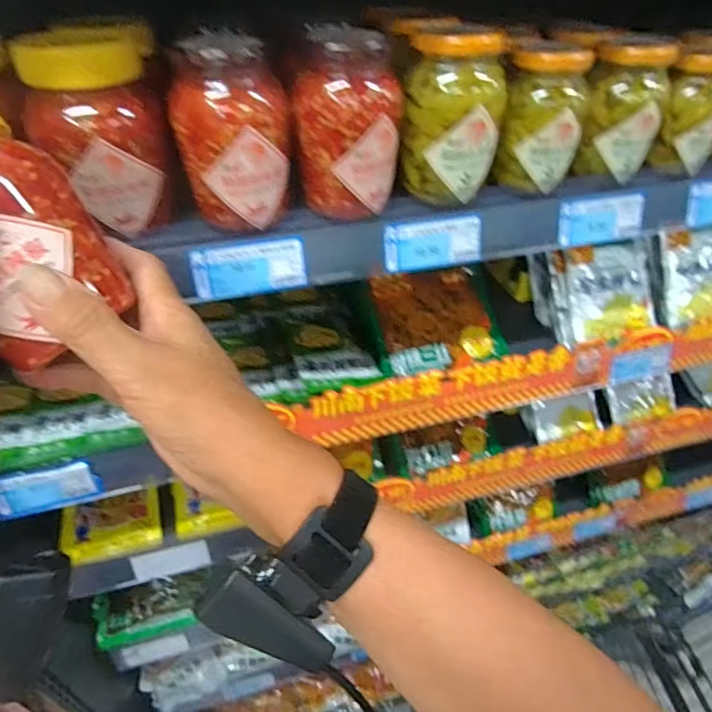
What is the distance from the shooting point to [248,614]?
24.9 cm

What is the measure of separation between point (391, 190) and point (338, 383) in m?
0.21

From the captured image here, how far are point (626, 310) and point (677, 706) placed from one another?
2.652 feet

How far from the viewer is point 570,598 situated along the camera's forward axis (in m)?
1.30

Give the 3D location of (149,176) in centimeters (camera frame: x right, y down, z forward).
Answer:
(-14.3, -12.4, 35.0)

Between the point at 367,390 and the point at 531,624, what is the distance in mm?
299

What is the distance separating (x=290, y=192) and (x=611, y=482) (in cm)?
75.4

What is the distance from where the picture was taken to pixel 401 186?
0.40 meters

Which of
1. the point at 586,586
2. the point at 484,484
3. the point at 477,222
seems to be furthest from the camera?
the point at 586,586

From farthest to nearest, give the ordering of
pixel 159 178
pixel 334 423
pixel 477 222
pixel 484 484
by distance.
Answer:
pixel 484 484
pixel 334 423
pixel 477 222
pixel 159 178

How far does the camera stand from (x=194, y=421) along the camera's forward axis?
23.3 centimetres

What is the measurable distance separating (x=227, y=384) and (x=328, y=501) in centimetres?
7.6

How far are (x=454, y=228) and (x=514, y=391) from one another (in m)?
0.23

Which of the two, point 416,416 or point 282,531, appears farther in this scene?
point 416,416

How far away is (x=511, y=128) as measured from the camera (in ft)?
1.30

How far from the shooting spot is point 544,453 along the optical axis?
0.68 metres

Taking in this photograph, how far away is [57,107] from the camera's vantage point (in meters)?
0.32

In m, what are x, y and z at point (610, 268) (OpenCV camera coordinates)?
(0.293, -0.100, 0.581)

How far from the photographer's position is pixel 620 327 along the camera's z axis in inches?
23.00

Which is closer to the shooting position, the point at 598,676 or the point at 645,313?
the point at 598,676

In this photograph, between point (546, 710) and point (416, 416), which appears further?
point (416, 416)

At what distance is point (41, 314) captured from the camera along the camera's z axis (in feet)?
0.74

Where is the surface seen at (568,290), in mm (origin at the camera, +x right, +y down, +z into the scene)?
(243, -75, 576)
